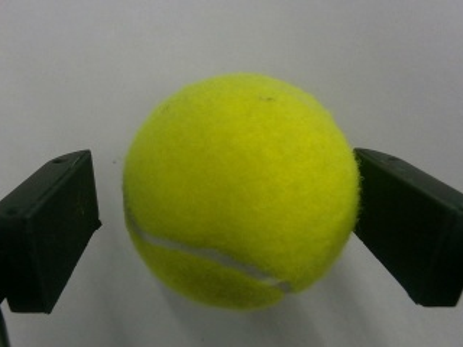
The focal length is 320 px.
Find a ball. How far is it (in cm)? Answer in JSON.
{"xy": [242, 194], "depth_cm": 6.5}
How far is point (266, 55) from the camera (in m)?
0.13
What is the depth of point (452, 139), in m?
0.13
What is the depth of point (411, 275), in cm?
7.4
